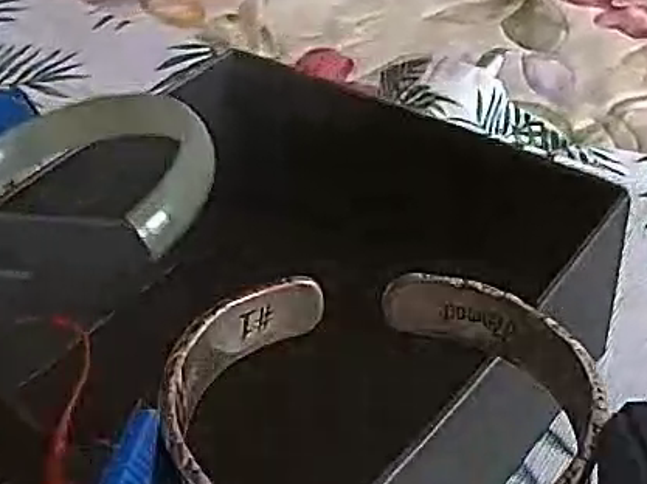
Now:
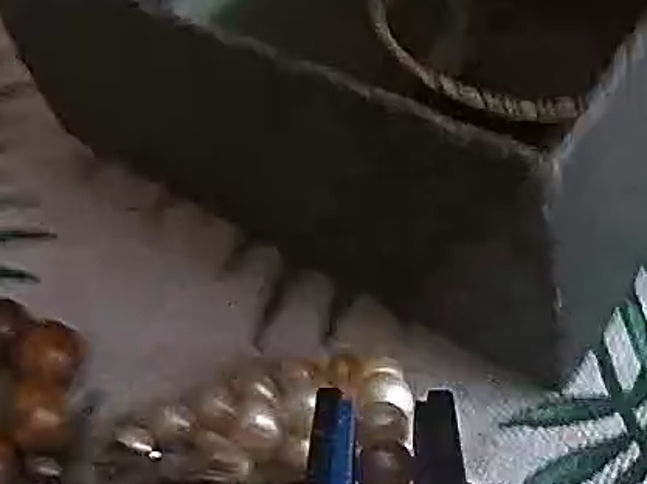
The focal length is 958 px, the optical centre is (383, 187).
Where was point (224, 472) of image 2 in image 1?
out of view
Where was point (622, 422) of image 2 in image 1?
out of view
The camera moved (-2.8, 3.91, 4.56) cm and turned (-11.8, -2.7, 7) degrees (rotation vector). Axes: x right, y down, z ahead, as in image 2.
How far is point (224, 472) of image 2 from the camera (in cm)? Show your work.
Match in image 1: out of view, so can't triangulate
Depth ≈ 13.1 cm
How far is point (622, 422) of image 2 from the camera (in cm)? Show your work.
Match in image 1: out of view, so can't triangulate
Depth ≈ 14.3 cm
